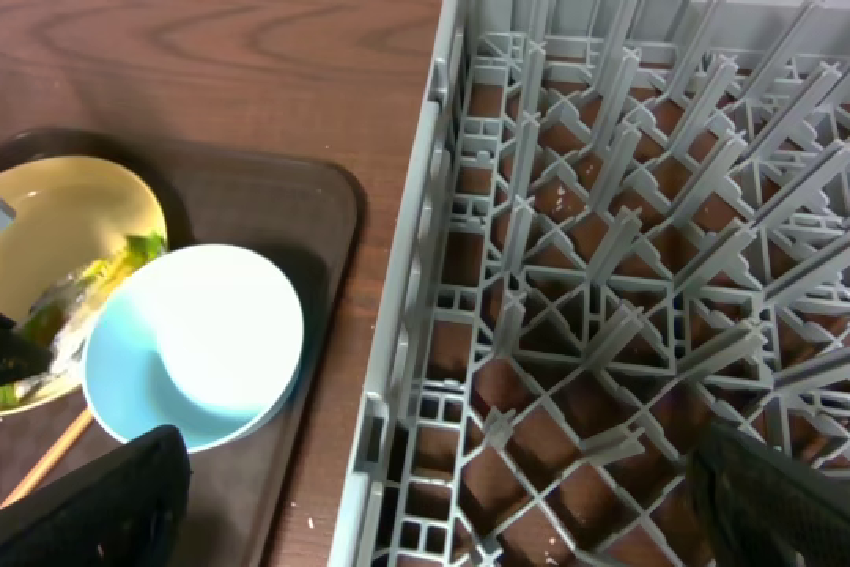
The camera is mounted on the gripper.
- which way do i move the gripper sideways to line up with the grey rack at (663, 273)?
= right
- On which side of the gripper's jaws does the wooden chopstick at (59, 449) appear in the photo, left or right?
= left
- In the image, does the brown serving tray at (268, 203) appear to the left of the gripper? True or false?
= True.
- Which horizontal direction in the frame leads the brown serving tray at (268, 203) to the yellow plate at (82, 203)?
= left
